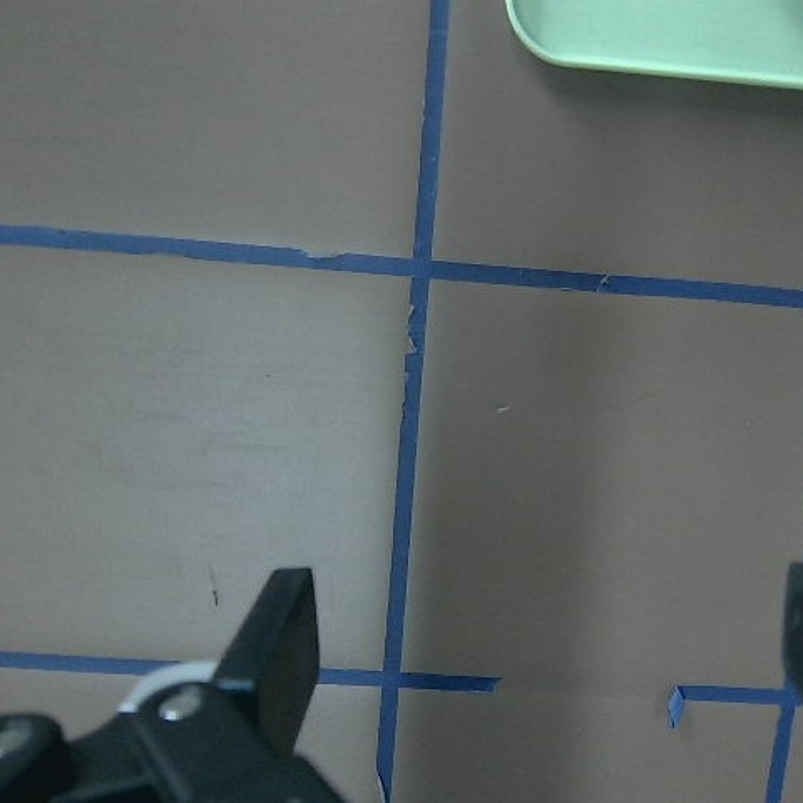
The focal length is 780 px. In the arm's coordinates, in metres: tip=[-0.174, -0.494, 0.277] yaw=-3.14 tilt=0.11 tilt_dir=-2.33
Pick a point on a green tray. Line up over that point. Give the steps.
Green tray: at (695, 44)
Where the gripper would land: (486, 406)
Offset right in the picture ~ 0.111 m
Offset up in the picture ~ 0.190 m
Picture right, in the arm's axes = (cos(yaw), sin(yaw)) = (cos(-3.14), sin(-3.14)) = (-1.000, -0.002)
Picture up, in the arm's axes = (-sin(yaw), cos(yaw)) = (0.002, -1.000)
Move = offset right * picture right + offset up * picture up = 0.111 * (-1.000, -0.002) + 0.190 * (0.002, -1.000) = (-0.111, -0.190) m
Goal = tip + move = (-0.174, -0.494) + (-0.111, -0.190) = (-0.285, -0.684) m
Length of the move = sqrt((-0.111)**2 + (-0.190)**2) = 0.220 m
Lined up before the move (within 0.02 m)? 0.220 >= 0.02, so no
